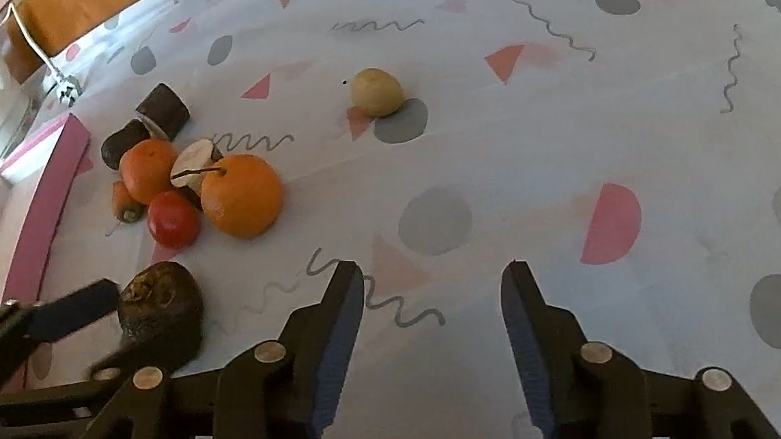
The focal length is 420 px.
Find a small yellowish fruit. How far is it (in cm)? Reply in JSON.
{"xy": [377, 91], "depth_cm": 21.0}
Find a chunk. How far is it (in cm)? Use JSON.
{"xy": [164, 305], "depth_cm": 14.5}
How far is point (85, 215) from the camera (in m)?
0.225
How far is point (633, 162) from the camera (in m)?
0.166
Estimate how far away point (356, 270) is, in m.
0.114
